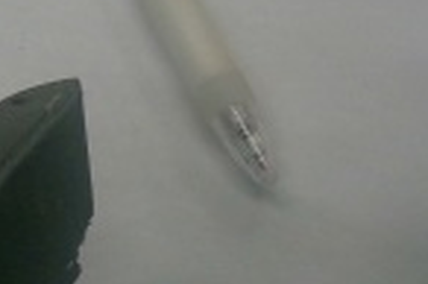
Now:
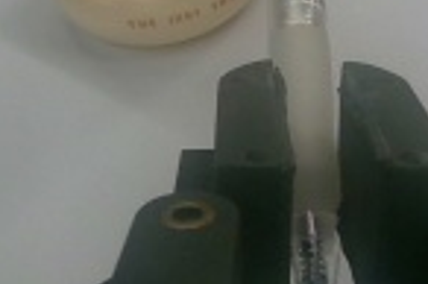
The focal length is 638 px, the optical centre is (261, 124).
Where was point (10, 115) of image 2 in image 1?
out of view
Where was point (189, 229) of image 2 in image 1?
on the gripper
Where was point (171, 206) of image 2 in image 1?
on the gripper
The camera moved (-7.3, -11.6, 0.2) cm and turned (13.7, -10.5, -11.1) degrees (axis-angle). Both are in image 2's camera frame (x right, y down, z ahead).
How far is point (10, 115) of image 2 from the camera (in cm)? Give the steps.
In image 1: out of view, so can't triangulate
Estimated depth ≈ 27.0 cm
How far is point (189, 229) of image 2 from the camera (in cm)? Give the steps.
In image 1: it moves with the camera, so can't triangulate
Estimated depth ≈ 7.5 cm
